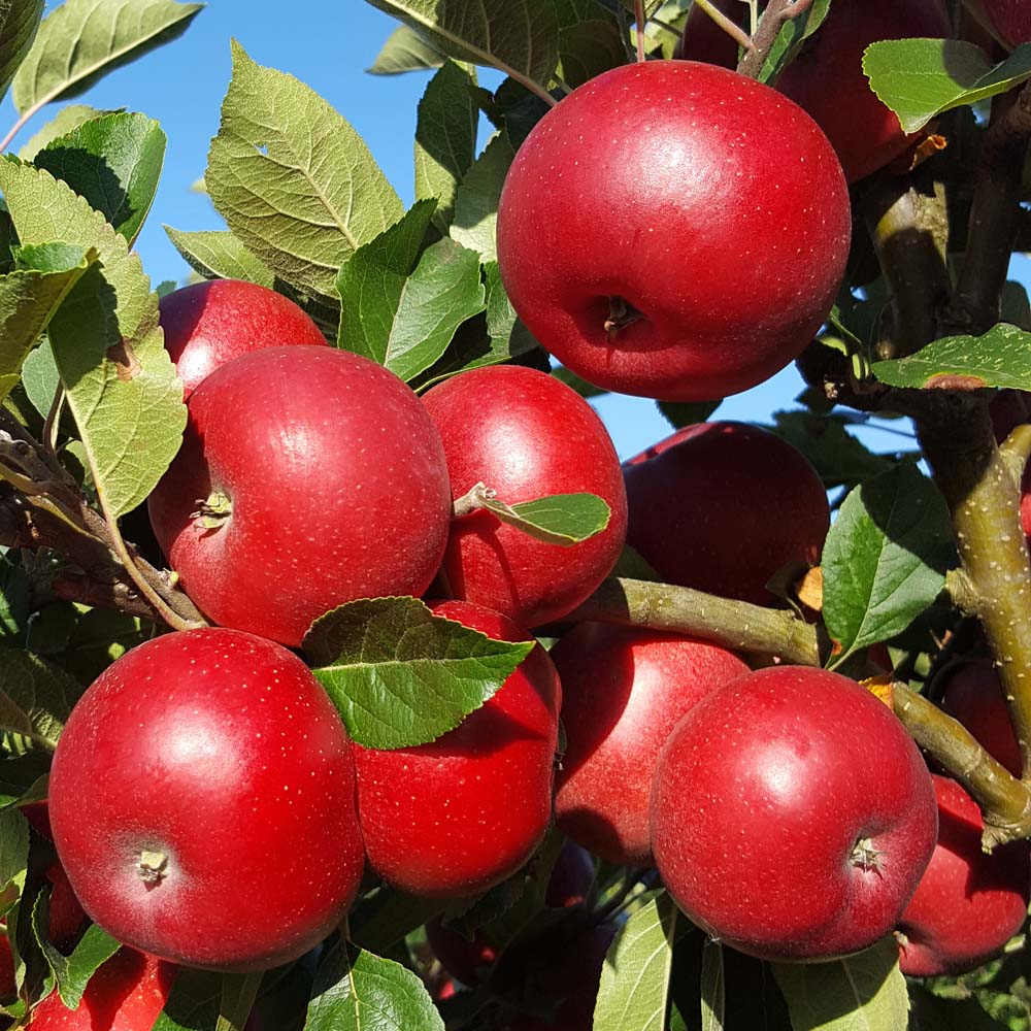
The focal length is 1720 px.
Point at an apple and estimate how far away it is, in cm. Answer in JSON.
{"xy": [673, 231], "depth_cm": 38.0}
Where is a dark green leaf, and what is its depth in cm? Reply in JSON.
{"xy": [405, 670], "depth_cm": 36.5}
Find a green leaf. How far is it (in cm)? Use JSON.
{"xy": [295, 178], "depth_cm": 44.7}
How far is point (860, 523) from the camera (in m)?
0.464
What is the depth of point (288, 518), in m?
0.361
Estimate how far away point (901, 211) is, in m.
0.468
